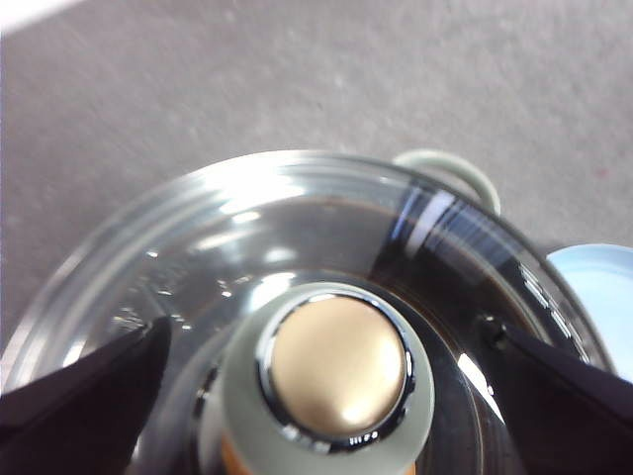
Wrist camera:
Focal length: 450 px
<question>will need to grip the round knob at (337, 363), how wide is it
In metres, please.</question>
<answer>about 0.039m</answer>
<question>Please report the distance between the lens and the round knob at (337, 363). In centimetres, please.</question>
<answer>about 13.0cm</answer>
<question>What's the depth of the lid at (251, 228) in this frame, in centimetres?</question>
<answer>about 23.4cm</answer>
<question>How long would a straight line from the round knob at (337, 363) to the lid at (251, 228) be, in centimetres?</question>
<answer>about 11.9cm</answer>
